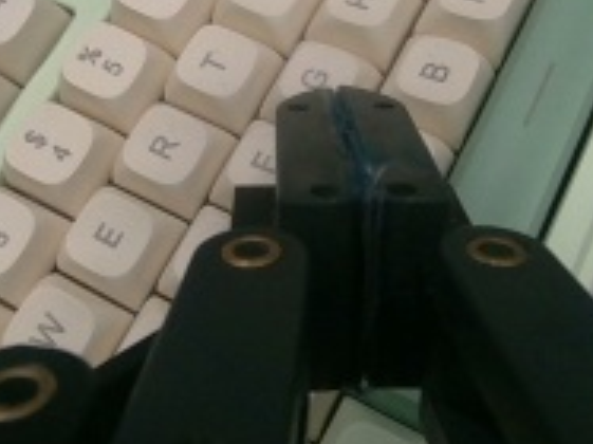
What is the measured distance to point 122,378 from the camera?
0.230 feet

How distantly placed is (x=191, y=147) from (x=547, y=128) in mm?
62

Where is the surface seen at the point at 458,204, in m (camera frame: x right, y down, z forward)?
(0.021, -0.002, 0.091)

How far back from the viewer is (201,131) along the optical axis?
0.408 ft

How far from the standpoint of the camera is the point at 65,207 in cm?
12.5

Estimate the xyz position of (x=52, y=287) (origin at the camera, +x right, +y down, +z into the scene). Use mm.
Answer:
(-42, 11, 118)

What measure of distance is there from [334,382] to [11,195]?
0.069 m

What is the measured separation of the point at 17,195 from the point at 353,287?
0.228ft

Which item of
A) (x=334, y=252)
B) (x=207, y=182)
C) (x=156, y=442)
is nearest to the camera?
(x=156, y=442)

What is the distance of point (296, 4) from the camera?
13.2 cm

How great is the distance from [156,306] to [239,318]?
5.3 centimetres

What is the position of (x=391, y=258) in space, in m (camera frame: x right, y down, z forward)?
(0.012, 0.004, 0.084)

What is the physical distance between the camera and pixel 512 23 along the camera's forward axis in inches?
5.01

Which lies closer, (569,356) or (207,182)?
(569,356)

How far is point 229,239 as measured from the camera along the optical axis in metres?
0.081

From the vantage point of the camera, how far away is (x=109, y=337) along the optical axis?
0.383 ft

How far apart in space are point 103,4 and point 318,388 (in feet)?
0.311

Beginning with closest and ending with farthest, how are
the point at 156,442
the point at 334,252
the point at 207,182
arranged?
1. the point at 156,442
2. the point at 334,252
3. the point at 207,182

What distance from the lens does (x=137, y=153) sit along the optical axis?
124 mm

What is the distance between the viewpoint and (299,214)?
83 millimetres

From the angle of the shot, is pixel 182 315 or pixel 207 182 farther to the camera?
pixel 207 182

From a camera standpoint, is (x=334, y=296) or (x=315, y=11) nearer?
(x=334, y=296)

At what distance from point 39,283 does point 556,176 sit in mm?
91
